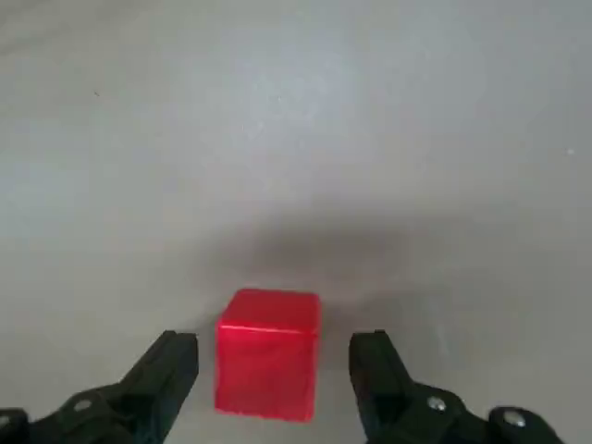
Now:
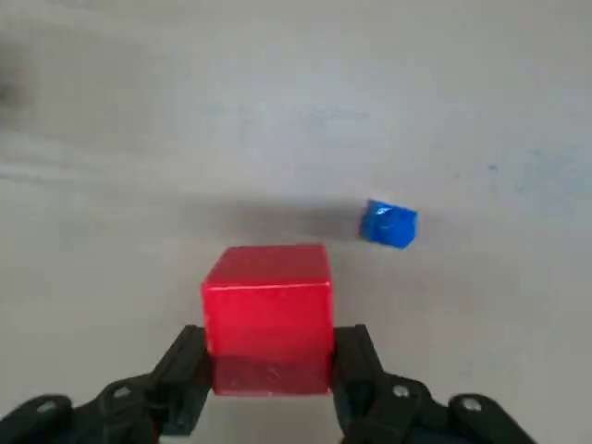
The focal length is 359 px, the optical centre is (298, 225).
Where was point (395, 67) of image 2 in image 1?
out of view
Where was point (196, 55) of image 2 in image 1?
out of view
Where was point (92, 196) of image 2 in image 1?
[109, 20]
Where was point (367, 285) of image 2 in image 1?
out of view
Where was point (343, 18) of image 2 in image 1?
out of view
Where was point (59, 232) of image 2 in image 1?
[86, 100]
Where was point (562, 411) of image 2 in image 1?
out of view
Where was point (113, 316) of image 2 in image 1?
[208, 196]
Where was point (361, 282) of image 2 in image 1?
out of view
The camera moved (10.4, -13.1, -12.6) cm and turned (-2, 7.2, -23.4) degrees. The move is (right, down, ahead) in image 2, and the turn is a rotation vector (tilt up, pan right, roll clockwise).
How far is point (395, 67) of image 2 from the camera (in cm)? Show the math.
Same point in image 1: out of view, so can't triangulate
Depth by eye ≈ 28.7 cm
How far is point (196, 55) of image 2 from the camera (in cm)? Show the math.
Same point in image 1: out of view, so can't triangulate
Depth by eye ≈ 28.5 cm
